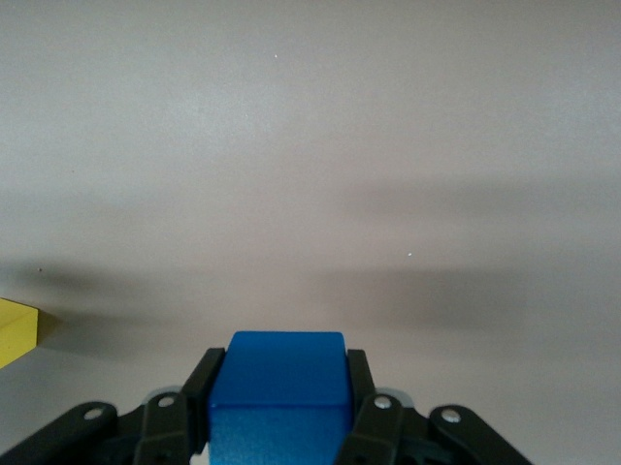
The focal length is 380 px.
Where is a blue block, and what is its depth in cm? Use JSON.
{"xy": [278, 404], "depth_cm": 11.9}
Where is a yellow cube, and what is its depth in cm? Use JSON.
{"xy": [17, 317], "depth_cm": 38.9}
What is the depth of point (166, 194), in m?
0.361
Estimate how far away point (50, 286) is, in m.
0.400
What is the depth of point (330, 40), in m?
0.313
